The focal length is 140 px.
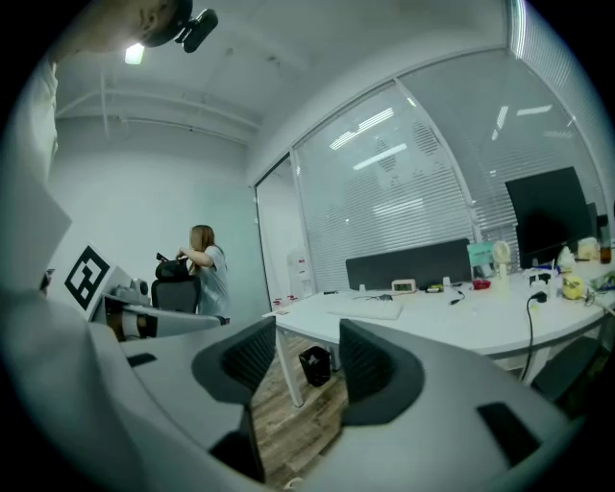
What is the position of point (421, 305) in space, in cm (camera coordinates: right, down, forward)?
(51.3, 27.1, 54.1)

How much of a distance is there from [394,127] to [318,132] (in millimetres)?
790

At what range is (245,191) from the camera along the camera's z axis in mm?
2053

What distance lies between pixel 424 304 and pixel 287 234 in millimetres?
2157

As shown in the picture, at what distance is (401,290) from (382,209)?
0.557m

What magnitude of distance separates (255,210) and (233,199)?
13.87 inches

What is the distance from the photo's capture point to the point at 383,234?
94.0 centimetres

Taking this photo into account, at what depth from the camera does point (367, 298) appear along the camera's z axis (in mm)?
825

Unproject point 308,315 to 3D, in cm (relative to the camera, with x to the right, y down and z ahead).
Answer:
(-0.2, 37.7, 74.0)

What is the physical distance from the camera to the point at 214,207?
1.717 meters

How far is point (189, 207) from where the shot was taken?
1508mm

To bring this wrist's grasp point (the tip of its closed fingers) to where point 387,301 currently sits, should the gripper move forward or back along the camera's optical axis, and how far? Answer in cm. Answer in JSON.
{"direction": "forward", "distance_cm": 54.0}

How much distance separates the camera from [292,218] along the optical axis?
2.426 m

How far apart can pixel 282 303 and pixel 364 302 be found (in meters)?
1.689

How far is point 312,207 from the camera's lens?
1359 mm

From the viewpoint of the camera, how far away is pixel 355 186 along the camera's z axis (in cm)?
107.8

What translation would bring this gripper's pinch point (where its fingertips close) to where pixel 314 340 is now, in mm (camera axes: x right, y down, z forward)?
(29, 338, 431)

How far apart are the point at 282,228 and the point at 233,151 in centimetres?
160.7

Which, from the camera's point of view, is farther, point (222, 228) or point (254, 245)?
point (254, 245)

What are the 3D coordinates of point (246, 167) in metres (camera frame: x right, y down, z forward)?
(-1.062, -1.323, 2.169)

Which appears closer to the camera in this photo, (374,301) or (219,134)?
(374,301)

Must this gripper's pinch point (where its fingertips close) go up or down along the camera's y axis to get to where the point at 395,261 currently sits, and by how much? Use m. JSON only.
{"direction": "down", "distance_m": 0.047}

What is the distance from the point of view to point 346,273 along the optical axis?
1.127 meters

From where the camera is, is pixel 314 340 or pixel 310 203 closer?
pixel 314 340

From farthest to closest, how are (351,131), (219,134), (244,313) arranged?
(219,134), (244,313), (351,131)

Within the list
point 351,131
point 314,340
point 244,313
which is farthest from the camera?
point 244,313

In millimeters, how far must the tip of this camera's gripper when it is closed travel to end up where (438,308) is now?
672
